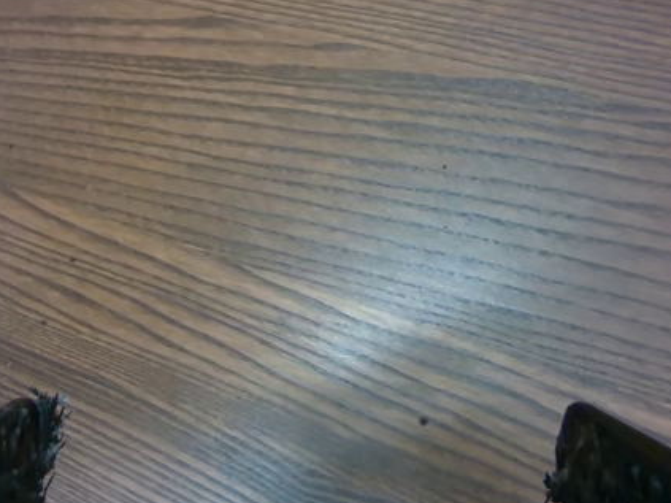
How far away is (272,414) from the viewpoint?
0.23 meters

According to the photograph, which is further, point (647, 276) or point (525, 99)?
point (525, 99)

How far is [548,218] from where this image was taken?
0.737ft

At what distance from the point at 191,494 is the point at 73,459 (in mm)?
60

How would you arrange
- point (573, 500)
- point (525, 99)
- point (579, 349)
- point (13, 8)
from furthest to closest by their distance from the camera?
1. point (13, 8)
2. point (525, 99)
3. point (579, 349)
4. point (573, 500)

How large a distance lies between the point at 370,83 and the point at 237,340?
0.14 metres

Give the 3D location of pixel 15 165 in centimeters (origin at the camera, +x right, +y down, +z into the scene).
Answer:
(-17.3, -4.6, 26.7)

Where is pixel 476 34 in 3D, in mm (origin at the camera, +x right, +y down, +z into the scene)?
(67, -103, 244)

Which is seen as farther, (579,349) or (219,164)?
(219,164)

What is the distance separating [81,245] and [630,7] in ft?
0.93

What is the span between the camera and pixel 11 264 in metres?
0.26

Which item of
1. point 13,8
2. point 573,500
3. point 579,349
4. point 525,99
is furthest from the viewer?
point 13,8

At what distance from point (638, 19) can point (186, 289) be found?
0.24 metres

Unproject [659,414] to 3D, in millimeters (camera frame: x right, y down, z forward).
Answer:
(125, 63, 206)

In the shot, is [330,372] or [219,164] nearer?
[330,372]

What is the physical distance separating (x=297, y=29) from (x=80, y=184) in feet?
0.45

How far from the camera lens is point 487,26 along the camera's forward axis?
0.800 ft

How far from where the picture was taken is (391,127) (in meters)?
0.24

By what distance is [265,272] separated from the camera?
0.778 feet

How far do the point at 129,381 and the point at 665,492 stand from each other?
21.9 centimetres

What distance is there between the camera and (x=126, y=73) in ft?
0.88

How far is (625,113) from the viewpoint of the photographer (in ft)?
0.75

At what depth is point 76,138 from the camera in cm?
26.4
